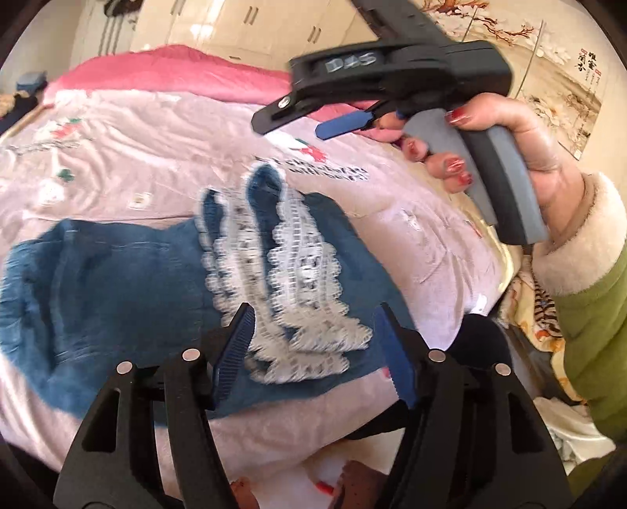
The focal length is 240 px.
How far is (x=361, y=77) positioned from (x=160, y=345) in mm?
197

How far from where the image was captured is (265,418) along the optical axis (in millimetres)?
145

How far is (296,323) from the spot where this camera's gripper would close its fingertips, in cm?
4.9

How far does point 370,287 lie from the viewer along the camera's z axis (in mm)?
236

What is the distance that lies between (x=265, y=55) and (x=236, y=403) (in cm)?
297.2

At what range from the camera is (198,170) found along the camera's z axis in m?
0.314

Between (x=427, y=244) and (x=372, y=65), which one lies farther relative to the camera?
(x=427, y=244)

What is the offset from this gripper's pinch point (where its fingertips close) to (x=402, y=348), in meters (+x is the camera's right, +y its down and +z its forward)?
(0.033, 0.002, -0.051)

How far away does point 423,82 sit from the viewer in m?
0.091

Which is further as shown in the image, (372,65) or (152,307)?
(152,307)

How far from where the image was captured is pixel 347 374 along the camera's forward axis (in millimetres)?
174

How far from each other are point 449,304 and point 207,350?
1.116 feet

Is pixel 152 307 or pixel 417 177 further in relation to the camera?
pixel 417 177

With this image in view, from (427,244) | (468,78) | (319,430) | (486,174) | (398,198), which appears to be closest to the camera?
(468,78)

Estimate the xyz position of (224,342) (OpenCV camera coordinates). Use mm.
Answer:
(-33, 35, 82)

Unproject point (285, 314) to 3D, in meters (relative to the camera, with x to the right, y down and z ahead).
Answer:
(-0.021, 0.049, 0.179)

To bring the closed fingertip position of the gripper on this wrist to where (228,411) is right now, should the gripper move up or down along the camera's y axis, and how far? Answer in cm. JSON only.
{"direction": "down", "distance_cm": 7.6}

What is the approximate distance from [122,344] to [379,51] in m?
0.222

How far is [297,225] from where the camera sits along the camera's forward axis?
21.3 cm

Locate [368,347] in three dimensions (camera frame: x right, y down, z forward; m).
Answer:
(0.048, 0.085, 0.192)

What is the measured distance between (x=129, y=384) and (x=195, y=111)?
2.016 ft

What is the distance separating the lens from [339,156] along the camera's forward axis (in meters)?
0.553

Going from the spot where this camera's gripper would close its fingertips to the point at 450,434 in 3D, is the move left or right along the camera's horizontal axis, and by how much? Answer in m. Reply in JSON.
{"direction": "right", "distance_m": 0.035}

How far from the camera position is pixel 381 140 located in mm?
1044

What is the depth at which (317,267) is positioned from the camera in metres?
0.212

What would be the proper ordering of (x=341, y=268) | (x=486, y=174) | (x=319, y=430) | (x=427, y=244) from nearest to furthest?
(x=486, y=174) → (x=319, y=430) → (x=341, y=268) → (x=427, y=244)

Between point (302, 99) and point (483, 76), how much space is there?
10.0 cm
